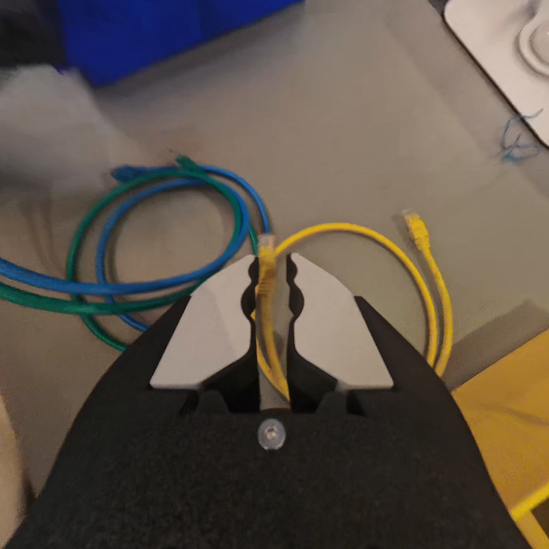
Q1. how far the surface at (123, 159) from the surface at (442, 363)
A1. About 14.0in.

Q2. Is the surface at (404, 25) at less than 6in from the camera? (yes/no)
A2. No

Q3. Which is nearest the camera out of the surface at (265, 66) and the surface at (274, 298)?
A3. The nearer one is the surface at (274, 298).

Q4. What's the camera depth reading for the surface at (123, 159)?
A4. I'd say 9.3in.

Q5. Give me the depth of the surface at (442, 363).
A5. Roughly 7.7in.

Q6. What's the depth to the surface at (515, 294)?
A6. 8.5in, roughly.

